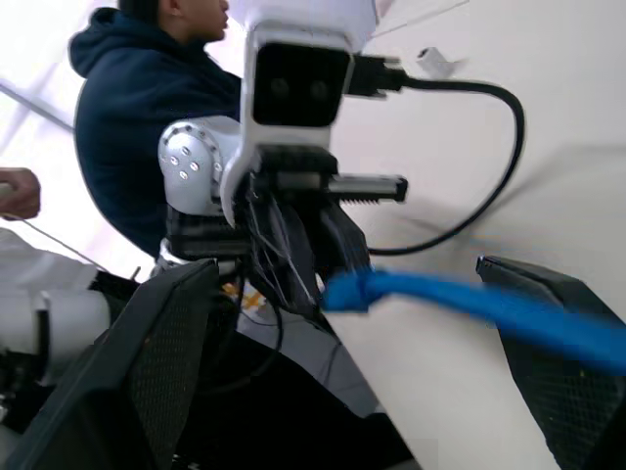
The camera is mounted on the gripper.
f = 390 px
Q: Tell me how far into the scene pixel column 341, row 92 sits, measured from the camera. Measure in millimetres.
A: I'd say 173 mm.
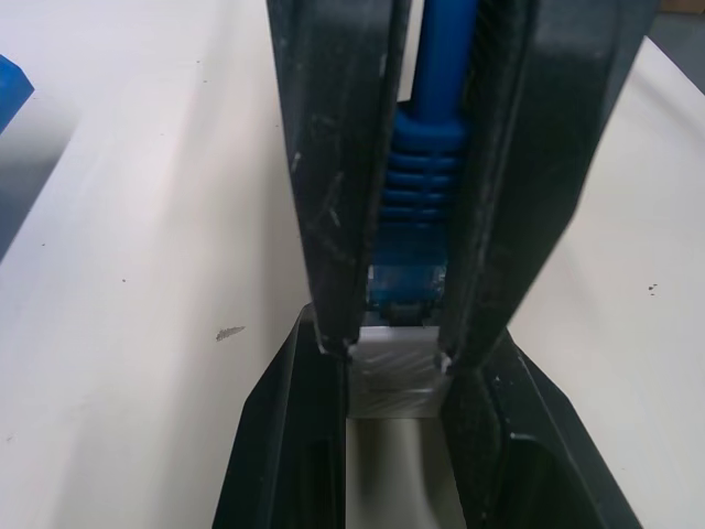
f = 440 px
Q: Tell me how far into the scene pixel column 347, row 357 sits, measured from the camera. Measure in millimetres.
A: I'd say 70 mm.
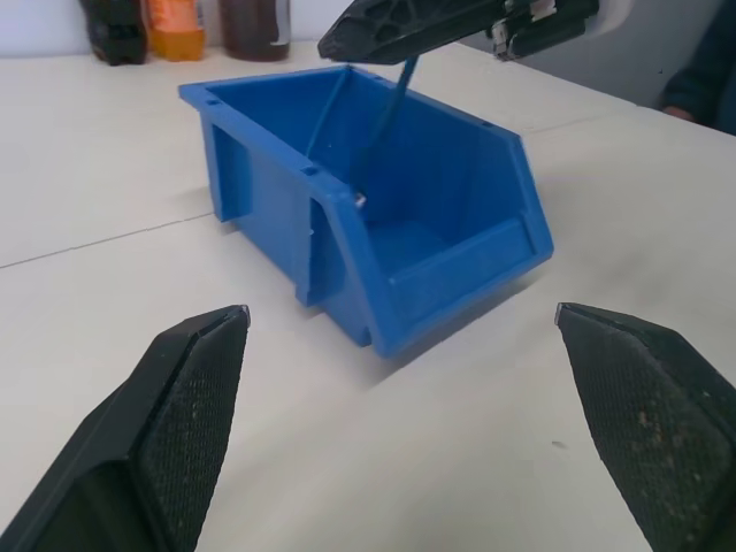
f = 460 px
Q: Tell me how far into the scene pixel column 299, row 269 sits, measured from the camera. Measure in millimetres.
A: I'd say 214 mm.
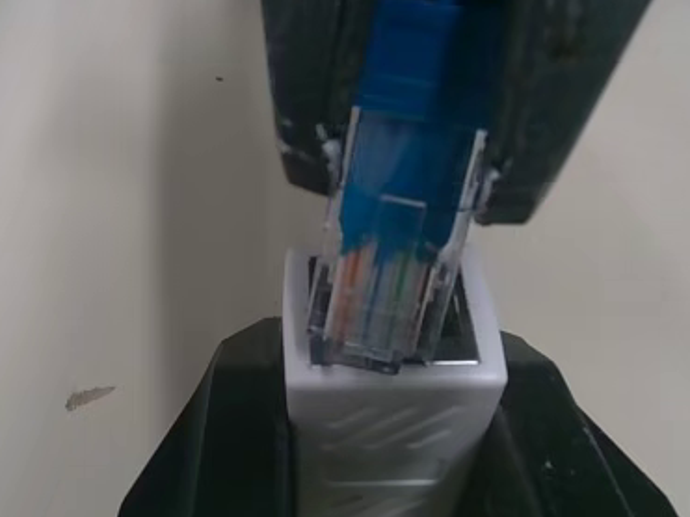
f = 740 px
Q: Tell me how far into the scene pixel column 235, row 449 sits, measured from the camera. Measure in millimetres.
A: I'd say 64 mm.
